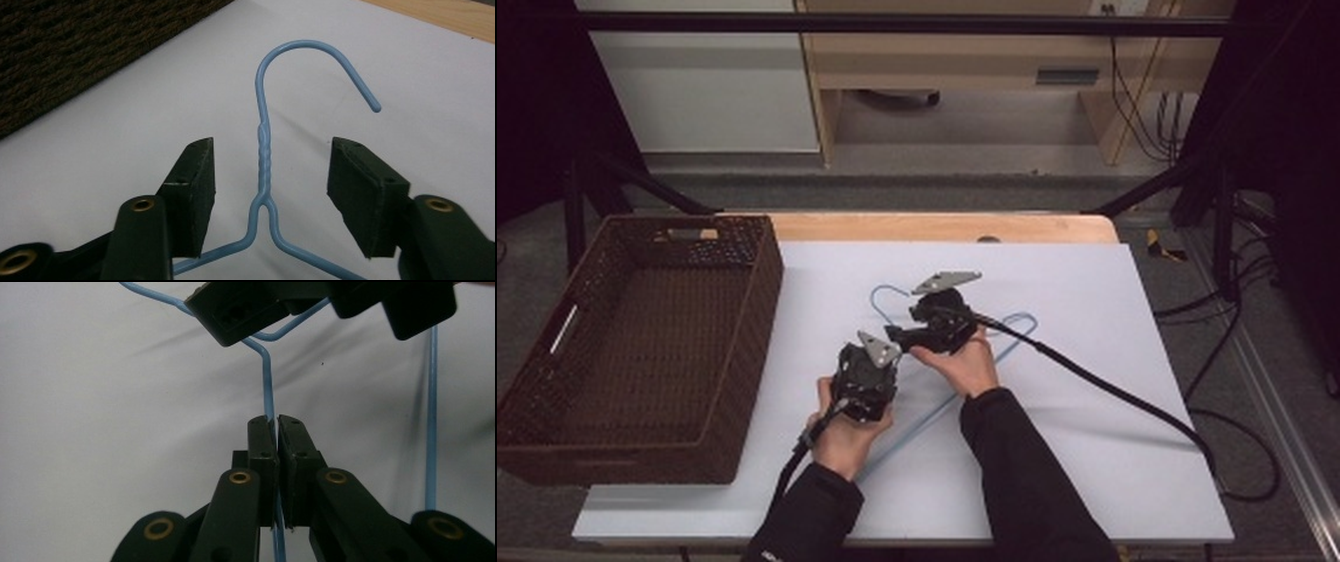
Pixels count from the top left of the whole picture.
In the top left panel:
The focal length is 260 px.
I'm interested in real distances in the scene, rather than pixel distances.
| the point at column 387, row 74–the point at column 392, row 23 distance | 7.0cm |
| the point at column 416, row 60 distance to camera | 21.1cm |
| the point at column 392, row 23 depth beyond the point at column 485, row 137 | 7.7cm |
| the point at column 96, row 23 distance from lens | 21.5cm |
